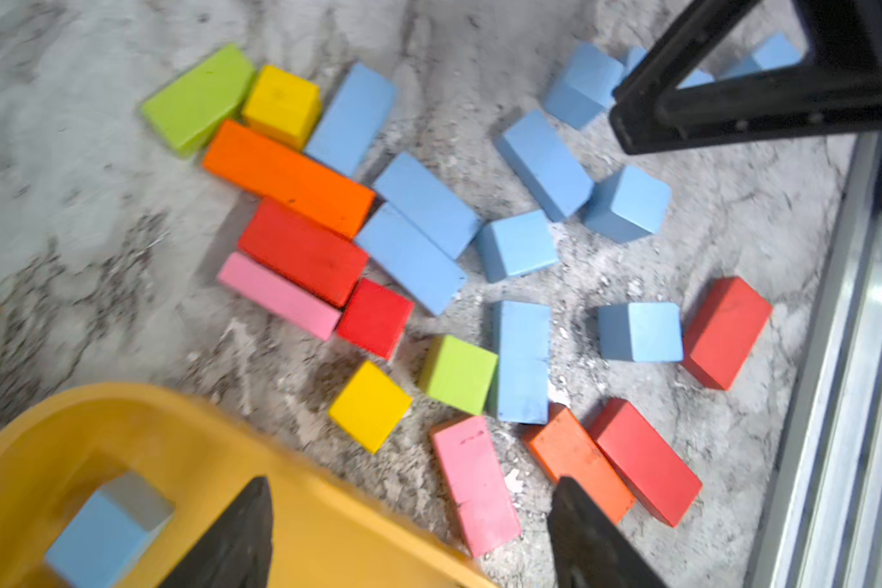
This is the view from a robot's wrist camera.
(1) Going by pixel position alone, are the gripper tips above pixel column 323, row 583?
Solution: yes
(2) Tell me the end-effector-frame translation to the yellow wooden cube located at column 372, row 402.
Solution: 1.5 cm to the left, 6.2 cm down and 8.9 cm forward
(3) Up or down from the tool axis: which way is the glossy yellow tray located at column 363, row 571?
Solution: down
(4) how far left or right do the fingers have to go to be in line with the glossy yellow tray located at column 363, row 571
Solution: 2.1 cm to the left
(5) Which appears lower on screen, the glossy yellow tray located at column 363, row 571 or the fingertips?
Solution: the glossy yellow tray located at column 363, row 571
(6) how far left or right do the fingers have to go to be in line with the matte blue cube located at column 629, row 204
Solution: 12.4 cm to the right
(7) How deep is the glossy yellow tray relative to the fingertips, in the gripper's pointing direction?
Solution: 6.2 cm
